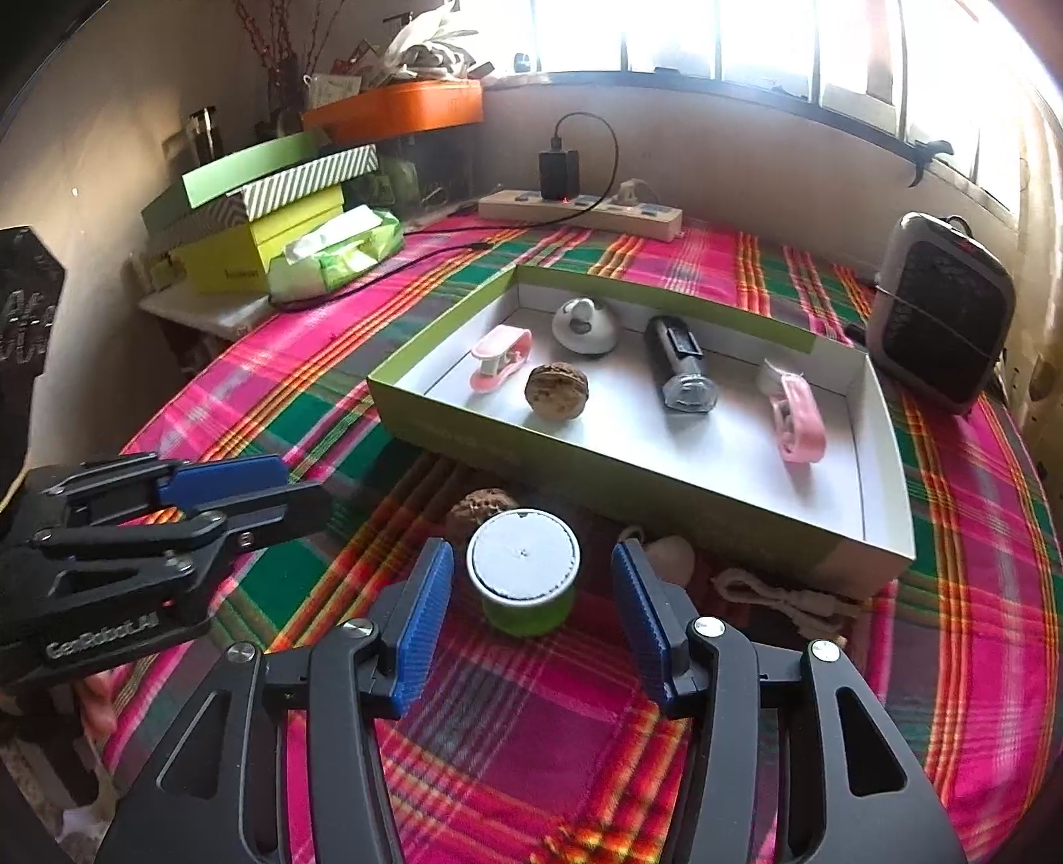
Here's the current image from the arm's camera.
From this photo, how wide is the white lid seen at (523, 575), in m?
Approximately 0.034 m.
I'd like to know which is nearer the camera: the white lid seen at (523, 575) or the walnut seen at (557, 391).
The white lid, I think.
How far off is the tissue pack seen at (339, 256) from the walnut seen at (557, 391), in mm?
285 mm or so.
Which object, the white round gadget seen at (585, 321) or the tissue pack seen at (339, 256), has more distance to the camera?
the tissue pack
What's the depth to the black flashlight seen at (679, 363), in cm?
19.7 cm from the camera.
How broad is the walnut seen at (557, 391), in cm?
Around 2.9 cm across.
